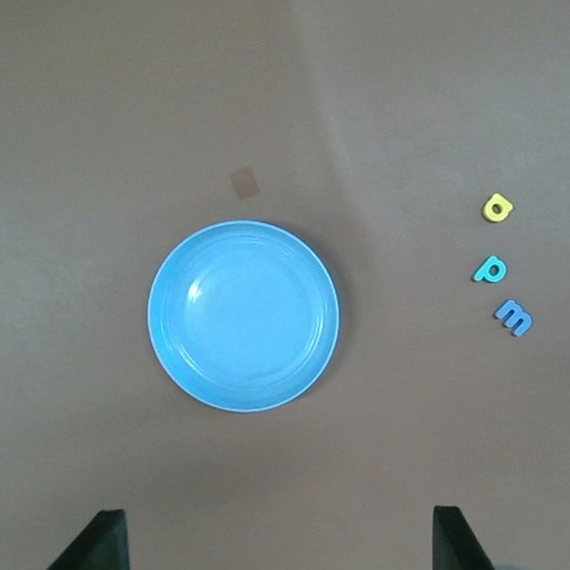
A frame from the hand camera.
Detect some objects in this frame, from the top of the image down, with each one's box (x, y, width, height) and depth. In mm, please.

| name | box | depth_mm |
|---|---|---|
| yellow letter | [483, 194, 31, 29] | 537 |
| blue plate | [148, 220, 191, 192] | 550 |
| blue letter | [473, 255, 34, 28] | 544 |
| blue letter | [494, 299, 39, 37] | 548 |

